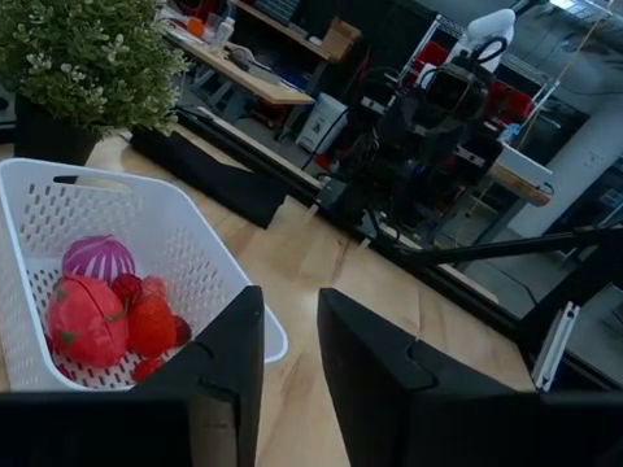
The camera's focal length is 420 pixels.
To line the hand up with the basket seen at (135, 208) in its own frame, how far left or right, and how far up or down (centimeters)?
left by 11.0cm, down by 4.3cm
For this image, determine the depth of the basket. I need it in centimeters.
about 35.9cm
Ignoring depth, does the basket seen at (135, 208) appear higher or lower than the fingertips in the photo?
higher
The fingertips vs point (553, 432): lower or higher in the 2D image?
higher
